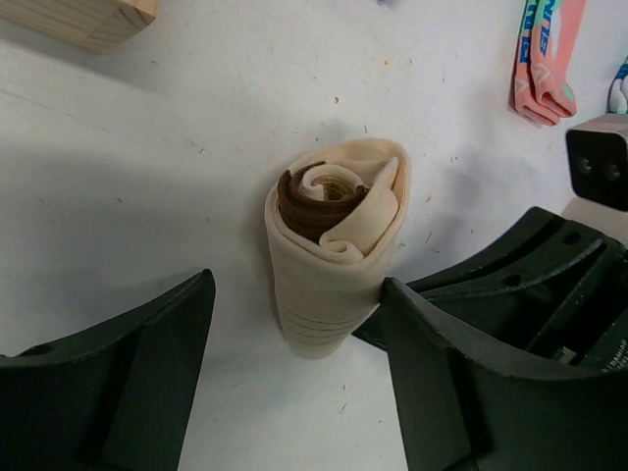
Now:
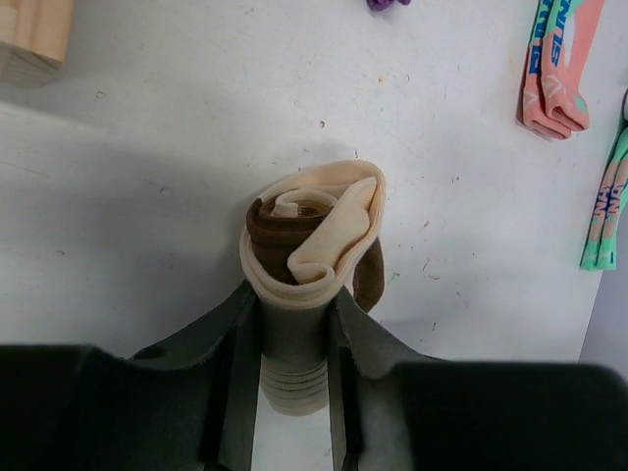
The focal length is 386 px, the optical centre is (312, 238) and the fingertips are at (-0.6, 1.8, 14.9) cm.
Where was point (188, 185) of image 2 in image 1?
[223, 148]
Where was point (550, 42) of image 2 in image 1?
[539, 33]
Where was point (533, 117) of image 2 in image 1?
[524, 102]
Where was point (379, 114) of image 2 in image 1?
[385, 93]
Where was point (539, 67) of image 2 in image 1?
[528, 56]
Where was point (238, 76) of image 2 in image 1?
[266, 53]
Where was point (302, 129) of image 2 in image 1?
[319, 103]
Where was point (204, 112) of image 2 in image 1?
[237, 83]
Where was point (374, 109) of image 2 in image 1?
[381, 89]
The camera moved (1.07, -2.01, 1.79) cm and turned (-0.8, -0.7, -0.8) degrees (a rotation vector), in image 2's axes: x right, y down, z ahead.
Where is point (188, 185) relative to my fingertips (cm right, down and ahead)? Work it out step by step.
Same point in image 1: (223, 148)
Lens distortion: small
Without the rotation = (223, 148) rotated by (0.8, 0.7, 0.8) degrees = (229, 141)
Shift in y = 141 - 185 = -44 px
Pixels from centre = 141 - 238 = -97 px
Depth = (focal length * move down - pixels from centre * move ahead) / shift = (386 * (-2.01) - (-97) * 1.79) / (-44) = (-775.86 - (-173.63)) / (-44) = -602.23 / (-44) = 13.7 cm
Right of the camera = (x - centre x) * depth / focal length = (188 - 312) * 13.7 / 386 = -4.4 cm
Down from the camera = (y - centre y) * depth / focal length = (185 - 238) * 13.7 / 386 = -1.9 cm
Offset = (right, down, depth) - fingertips = (-4.4, -1.9, 13.7) - (-0.6, 1.8, 14.9) = (-3.8, -3.7, -1.2) cm
Between the fingers? no
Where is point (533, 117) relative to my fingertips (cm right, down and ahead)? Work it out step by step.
Same point in image 1: (524, 102)
Lens distortion: small
Without the rotation = (524, 102) rotated by (0.8, 0.7, 0.8) degrees = (533, 98)
Shift in y = 98 - 117 = -19 px
Pixels from centre = 98 - 238 = -140 px
Depth = (focal length * move down - pixels from centre * move ahead) / shift = (386 * (-2.01) - (-140) * 1.79) / (-19) = (-775.86 - (-250.6)) / (-19) = -525.26 / (-19) = 27.6 cm
Right of the camera: about 16.0 cm
Down from the camera: about -8.8 cm
Offset = (right, down, depth) - fingertips = (16.0, -8.8, 27.6) - (-0.6, 1.8, 14.9) = (16.6, -10.6, 12.7) cm
Between the fingers? no
